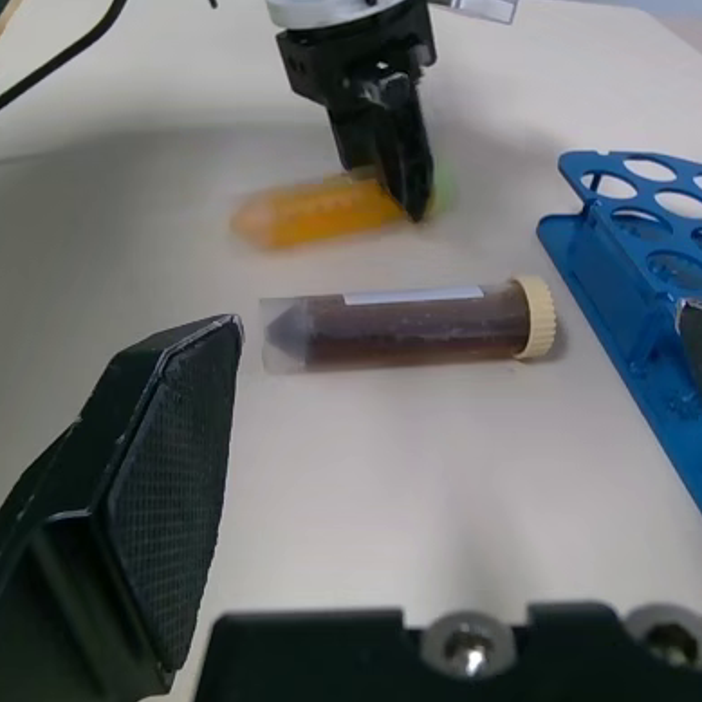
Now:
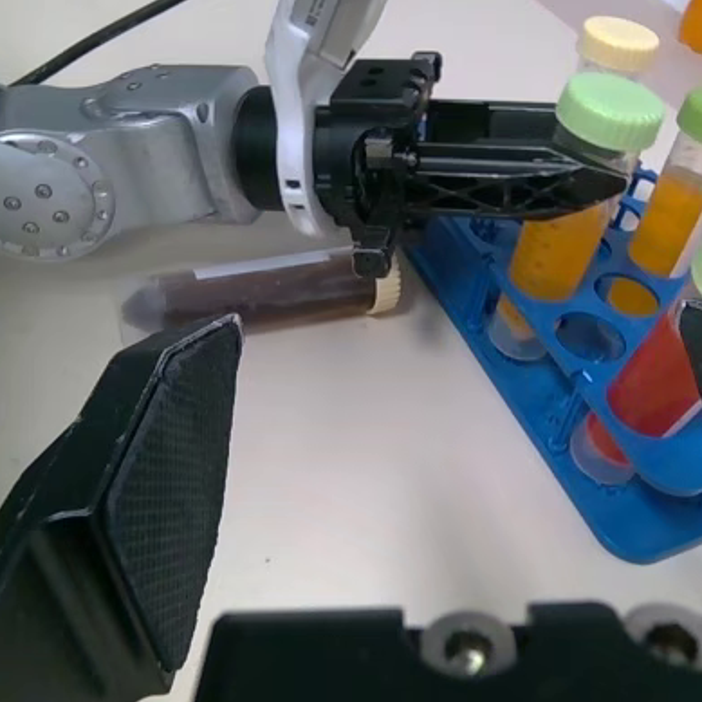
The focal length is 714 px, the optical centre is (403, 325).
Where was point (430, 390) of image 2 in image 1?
[587, 442]
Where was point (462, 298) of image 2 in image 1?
[628, 340]
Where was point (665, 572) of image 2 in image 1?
out of view
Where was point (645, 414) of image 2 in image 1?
out of view
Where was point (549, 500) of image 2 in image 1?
out of view
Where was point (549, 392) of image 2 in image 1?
out of view
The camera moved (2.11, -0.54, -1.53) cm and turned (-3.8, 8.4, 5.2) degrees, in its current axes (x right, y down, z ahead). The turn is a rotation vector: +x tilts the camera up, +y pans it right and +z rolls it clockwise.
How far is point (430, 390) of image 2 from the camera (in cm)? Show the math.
Same point in image 1: (587, 442)
Lens distortion: small
Without the rotation = (587, 442) rotated by (3.8, -8.4, -5.2) degrees = (485, 379)
Shift in x = 485 − 430 = 55 px
Pixels from centre = 485 − 403 = 82 px
Depth = (focal length × move right − pixels from centre × move ahead) / shift = (714 × 2.11 − 82 × (-1.53)) / 55 = (1506.54 − (-125.46)) / 55 = 1632 / 55 = 29.7 cm
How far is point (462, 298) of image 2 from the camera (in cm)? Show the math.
Same point in image 1: (628, 340)
Lens distortion: small
Without the rotation = (628, 340) rotated by (3.8, -8.4, -5.2) degrees = (516, 278)
Shift in x = 516 − 462 = 54 px
Pixels from centre = 516 − 403 = 113 px
Depth = (focal length × move right − pixels from centre × move ahead) / shift = (714 × 2.11 − 113 × (-1.53)) / 54 = (1506.54 − (-172.89)) / 54 = 1679.43 / 54 = 31.1 cm
